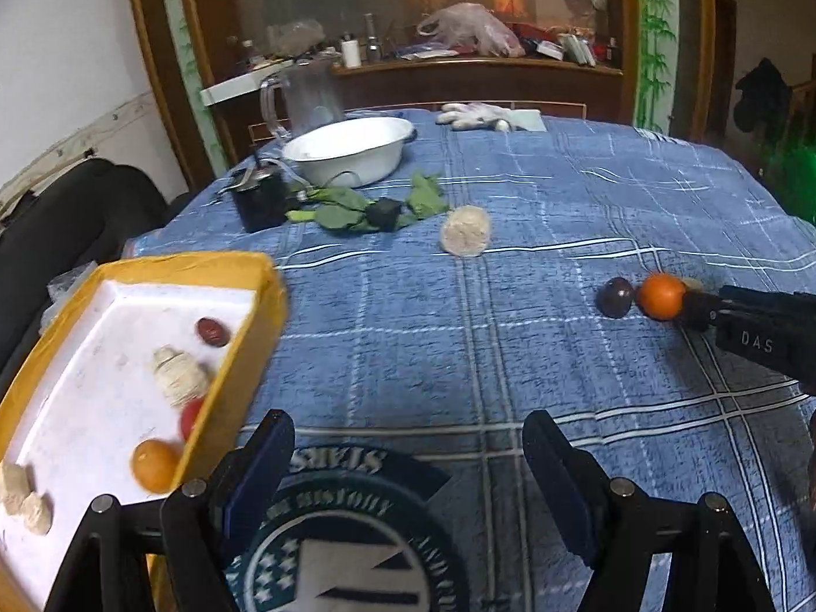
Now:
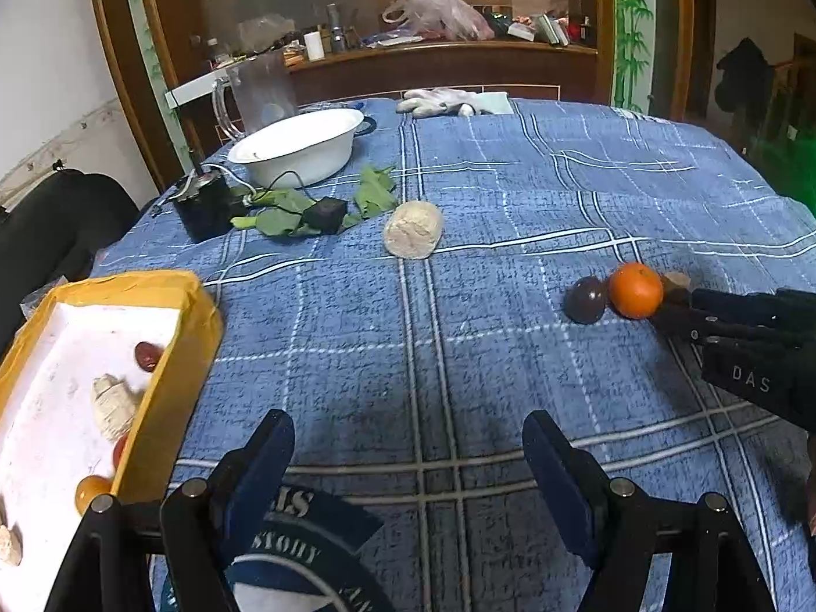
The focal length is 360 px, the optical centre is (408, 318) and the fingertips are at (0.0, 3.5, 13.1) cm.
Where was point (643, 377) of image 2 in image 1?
[663, 363]
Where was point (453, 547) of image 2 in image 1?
[511, 497]
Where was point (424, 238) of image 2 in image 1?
[478, 238]
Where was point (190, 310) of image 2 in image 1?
[266, 288]
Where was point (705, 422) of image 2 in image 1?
[716, 403]
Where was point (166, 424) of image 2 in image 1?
[241, 390]
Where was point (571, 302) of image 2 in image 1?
[602, 298]
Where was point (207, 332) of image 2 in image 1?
[276, 311]
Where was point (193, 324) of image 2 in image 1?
[266, 301]
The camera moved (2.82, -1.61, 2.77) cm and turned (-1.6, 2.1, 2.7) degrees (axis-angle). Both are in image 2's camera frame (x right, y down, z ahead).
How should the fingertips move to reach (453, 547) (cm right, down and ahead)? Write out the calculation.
Match in image 1: (511, 497)
Lens distortion: too large to triangulate
Depth by eye: about 12.3 cm
Right of the camera: about 1.8 cm
Down from the camera: about 9.2 cm
From the fingertips = (right, down, depth) - fingertips = (1.8, 9.2, 12.3) - (0.0, 3.5, 13.1) = (1.8, 5.7, -0.8) cm
Would closing now pinch that exact spot? no
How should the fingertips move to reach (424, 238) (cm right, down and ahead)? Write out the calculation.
Match in image 1: (478, 238)
Lens distortion: small
Without the rotation = (478, 238) rotated by (1.6, -2.1, -2.7) degrees = (461, 225)
Disparity in x = 461 - 424 = 37 px
Pixels from centre = 461 - 408 = 53 px
Depth = (focal length * move right - pixels from centre * move ahead) / disparity = (360 * 2.82 - 53 * 2.77) / 37 = (1015.2 - 146.81) / 37 = 868.39 / 37 = 23.5 cm
Right of the camera = (x - centre x) * depth / focal length = (424 - 408) * 23.5 / 360 = 1.0 cm
Down from the camera = (y - centre y) * depth / focal length = (238 - 318) * 23.5 / 360 = -5.2 cm
From the fingertips = (right, down, depth) - fingertips = (1.0, -5.2, 23.5) - (0.0, 3.5, 13.1) = (1.0, -8.7, 10.4) cm
Would closing now pinch that exact spot? no
